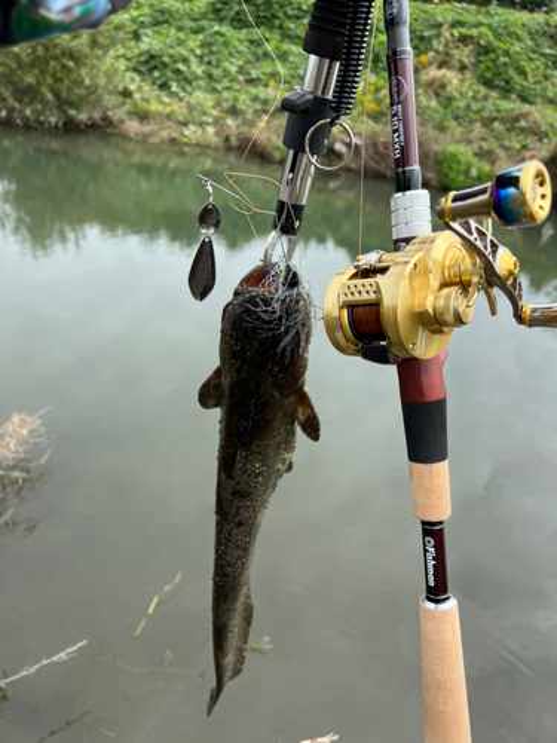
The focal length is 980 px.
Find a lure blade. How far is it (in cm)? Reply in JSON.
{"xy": [202, 271], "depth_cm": 42.6}
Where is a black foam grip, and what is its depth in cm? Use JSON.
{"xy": [427, 431], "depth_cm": 43.3}
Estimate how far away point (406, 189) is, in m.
0.43
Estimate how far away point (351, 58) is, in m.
0.43
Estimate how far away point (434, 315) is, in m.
0.39
